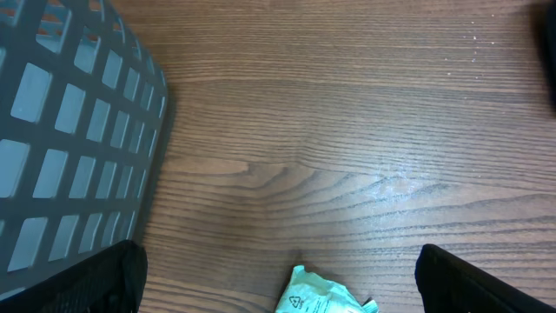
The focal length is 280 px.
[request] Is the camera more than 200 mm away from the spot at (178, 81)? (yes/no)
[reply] Yes
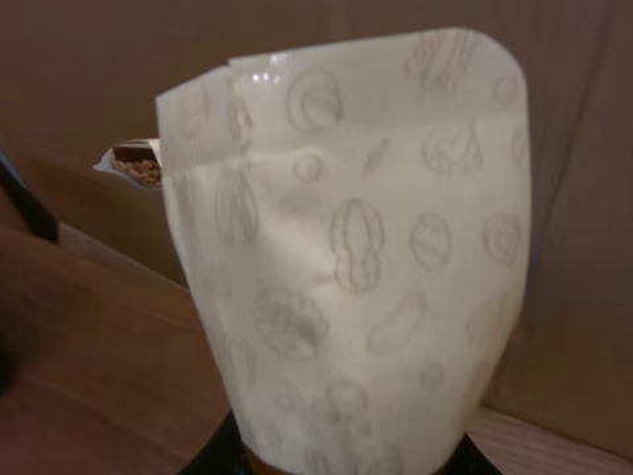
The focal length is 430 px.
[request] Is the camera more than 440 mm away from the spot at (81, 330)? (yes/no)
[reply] Yes
